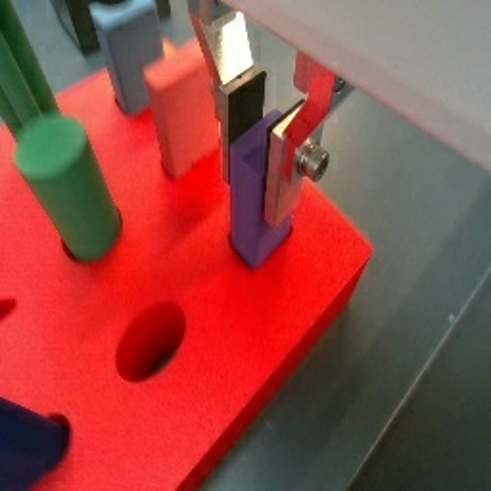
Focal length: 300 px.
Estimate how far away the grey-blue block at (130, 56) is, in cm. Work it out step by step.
Actual size ≈ 4.0 cm
Edges: (106, 60), (161, 51)
Size in the image = √((161 − 106)² + (60 − 51)²) = 56 px
Depth = focal length × actual size / size in the image = 300 × 4.0 / 56 = 21.4 cm
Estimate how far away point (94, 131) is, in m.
0.223
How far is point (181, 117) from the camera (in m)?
0.187
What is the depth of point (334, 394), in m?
0.188
